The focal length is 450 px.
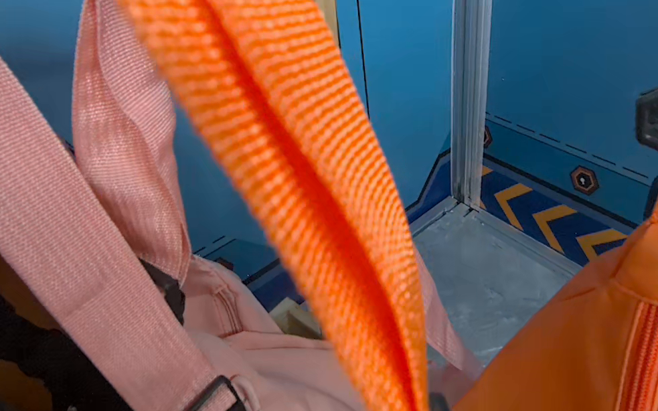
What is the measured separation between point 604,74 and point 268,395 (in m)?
0.523

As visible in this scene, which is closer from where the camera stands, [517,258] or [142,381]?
[142,381]

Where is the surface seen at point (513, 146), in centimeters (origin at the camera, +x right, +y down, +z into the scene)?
(31.0, -9.2, 70.7)

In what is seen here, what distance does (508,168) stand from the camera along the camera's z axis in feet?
2.421

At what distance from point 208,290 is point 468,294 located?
1.186ft

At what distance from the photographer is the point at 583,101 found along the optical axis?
0.567 metres

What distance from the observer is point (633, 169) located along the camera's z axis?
1.792ft

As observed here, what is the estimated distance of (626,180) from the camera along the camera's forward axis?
0.562 m

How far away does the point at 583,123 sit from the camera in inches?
22.88

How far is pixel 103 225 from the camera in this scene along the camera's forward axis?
0.742ft

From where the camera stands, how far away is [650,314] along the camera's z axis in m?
0.148

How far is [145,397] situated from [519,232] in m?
0.662

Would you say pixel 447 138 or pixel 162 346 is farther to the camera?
pixel 447 138

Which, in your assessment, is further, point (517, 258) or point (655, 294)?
point (517, 258)

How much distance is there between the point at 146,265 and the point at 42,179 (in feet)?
0.210

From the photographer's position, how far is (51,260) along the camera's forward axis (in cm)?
21.4

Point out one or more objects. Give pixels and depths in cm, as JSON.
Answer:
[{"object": "pink bag", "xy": [292, 397], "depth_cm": 37.8}]

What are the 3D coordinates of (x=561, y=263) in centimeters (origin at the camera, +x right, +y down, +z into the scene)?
(37.2, 8.8, 66.8)
